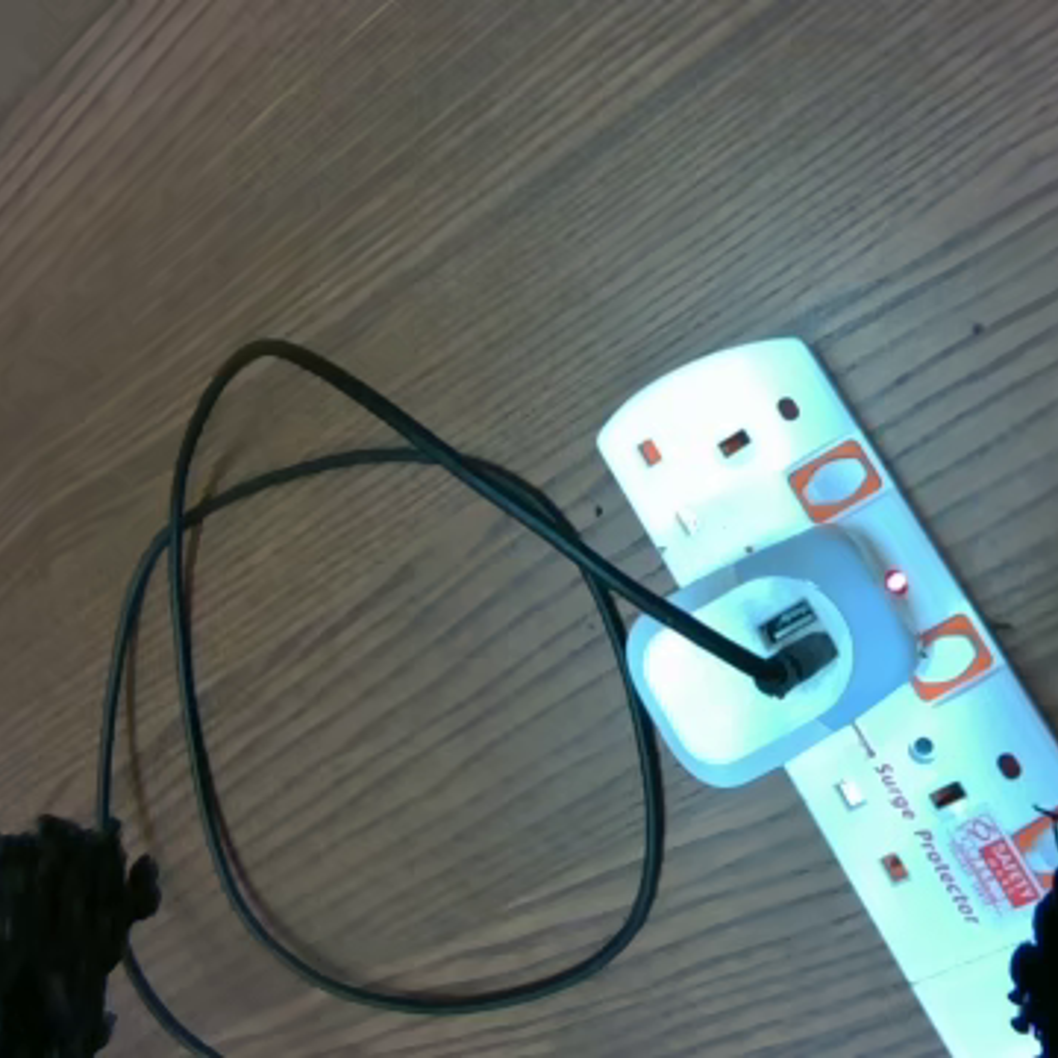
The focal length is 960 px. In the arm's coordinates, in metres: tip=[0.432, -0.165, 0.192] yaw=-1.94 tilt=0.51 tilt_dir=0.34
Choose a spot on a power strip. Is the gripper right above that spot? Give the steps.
Power strip: pixel (742, 459)
Spot straight below the gripper: (781, 666)
Offset right in the image ≈ -0.020 m
Offset up in the image ≈ 0.045 m
Image right, in the arm's axes = (cos(yaw), sin(yaw)) = (cos(-1.94), sin(-1.94)) = (-0.361, -0.933)
Image up, in the arm's axes = (-sin(yaw), cos(yaw)) = (0.933, -0.361)
Move = offset right × image right + offset up × image up = -0.020 × (-0.361, -0.933) + 0.045 × (0.933, -0.361) = (0.049, 0.002) m
Target = tip + move = (0.432, -0.165) + (0.049, 0.002) = (0.481, -0.163) m
Length of the move = √(0.049² + 0.002²) = 0.049 m
Lined up (within 0.02 m)? 0.049 ≥ 0.02, so no
